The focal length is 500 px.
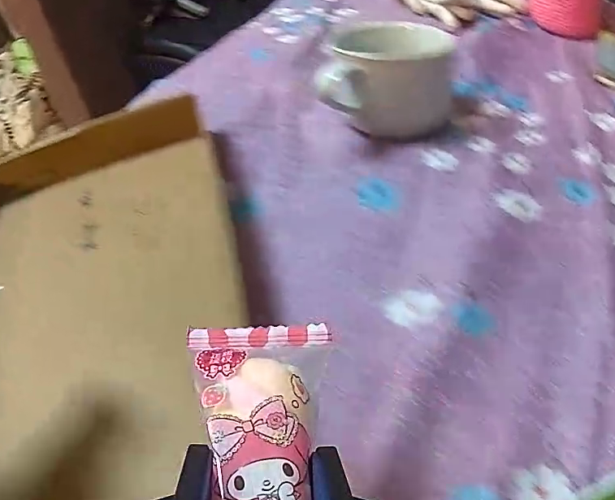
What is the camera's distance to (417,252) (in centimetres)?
26.6

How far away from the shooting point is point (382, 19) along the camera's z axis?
51.0 centimetres

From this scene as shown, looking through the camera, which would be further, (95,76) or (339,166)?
(95,76)

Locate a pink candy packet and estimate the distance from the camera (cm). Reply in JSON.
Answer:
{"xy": [262, 493], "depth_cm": 10.1}

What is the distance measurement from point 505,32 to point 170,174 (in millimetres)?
353

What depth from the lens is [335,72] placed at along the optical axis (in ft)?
0.966

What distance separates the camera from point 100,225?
1.071ft

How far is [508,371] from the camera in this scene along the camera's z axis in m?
0.209

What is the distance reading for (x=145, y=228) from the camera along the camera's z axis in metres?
0.315

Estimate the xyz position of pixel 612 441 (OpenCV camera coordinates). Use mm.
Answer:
(136, 76, 175)

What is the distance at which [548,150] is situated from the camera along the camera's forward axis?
30.7 centimetres

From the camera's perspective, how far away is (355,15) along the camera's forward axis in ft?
1.725

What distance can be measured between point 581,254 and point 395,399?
0.437ft

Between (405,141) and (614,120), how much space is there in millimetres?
169

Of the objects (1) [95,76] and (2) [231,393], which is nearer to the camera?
(2) [231,393]

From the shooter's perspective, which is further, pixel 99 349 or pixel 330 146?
pixel 330 146

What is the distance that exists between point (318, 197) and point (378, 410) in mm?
149

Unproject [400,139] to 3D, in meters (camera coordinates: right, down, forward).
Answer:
(0.064, -0.077, 0.337)
